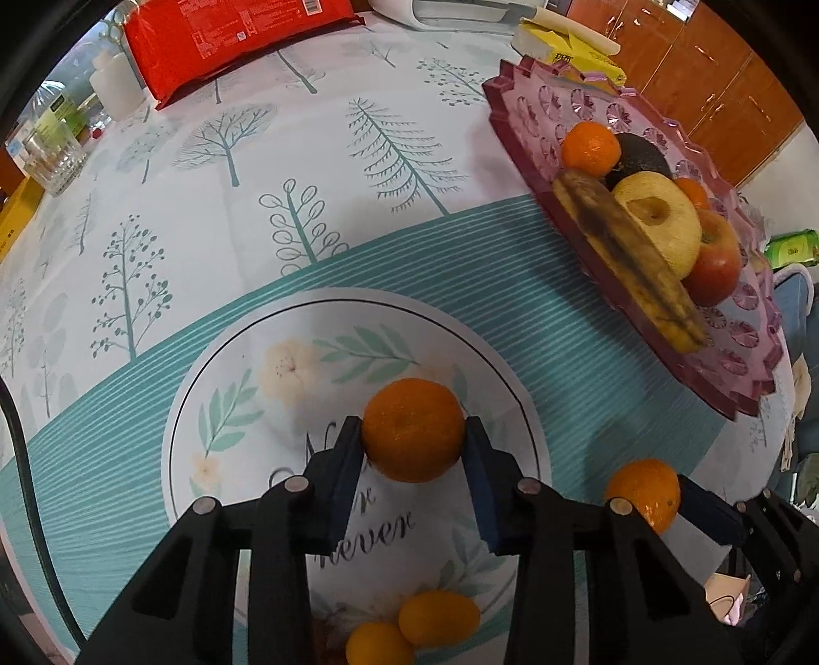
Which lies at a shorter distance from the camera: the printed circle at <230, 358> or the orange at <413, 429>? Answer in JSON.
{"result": "orange"}
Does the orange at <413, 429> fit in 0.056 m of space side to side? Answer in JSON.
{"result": true}
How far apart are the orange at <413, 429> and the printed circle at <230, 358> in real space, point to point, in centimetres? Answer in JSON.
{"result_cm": 10.2}
